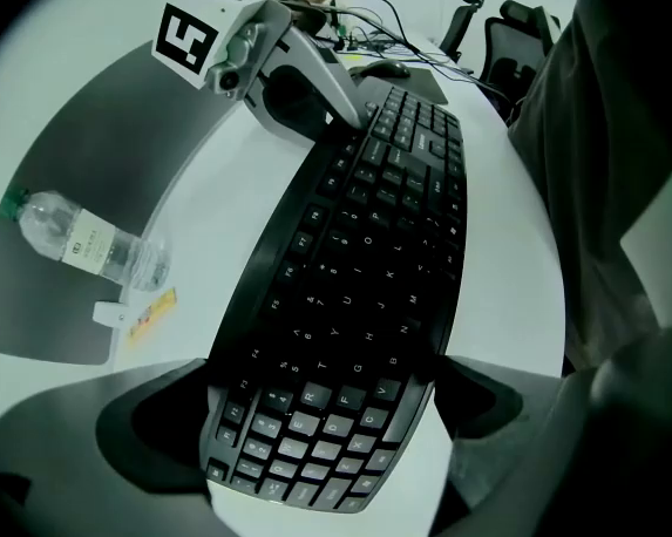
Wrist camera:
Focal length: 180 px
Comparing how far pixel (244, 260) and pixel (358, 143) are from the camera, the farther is pixel (244, 260).
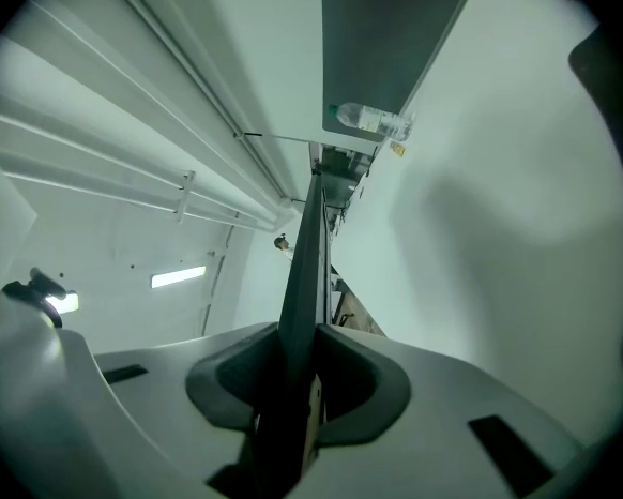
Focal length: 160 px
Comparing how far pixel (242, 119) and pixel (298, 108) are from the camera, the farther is pixel (242, 119).
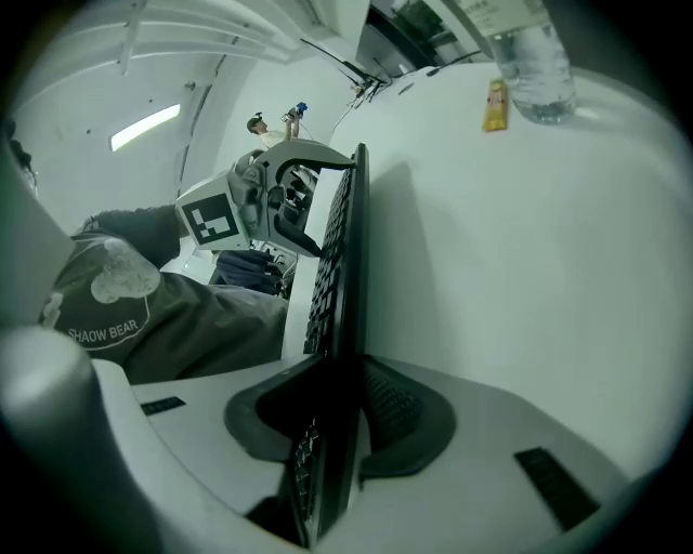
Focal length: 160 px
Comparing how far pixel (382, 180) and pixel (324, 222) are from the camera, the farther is pixel (324, 222).
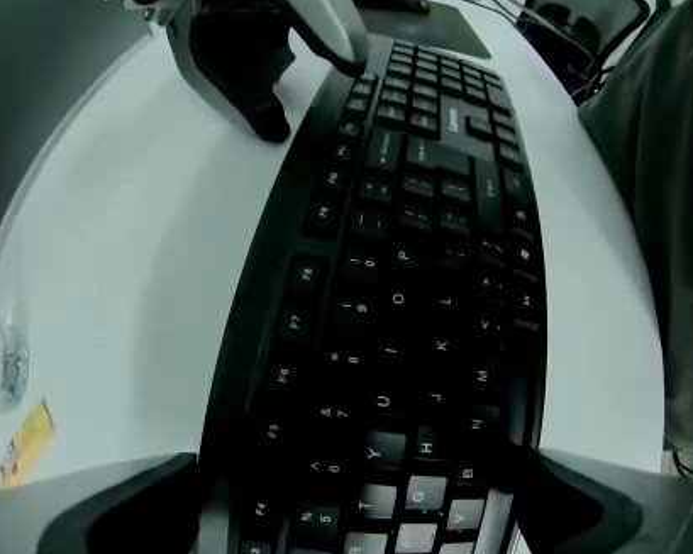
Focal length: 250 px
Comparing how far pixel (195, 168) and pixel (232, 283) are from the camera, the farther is pixel (195, 168).
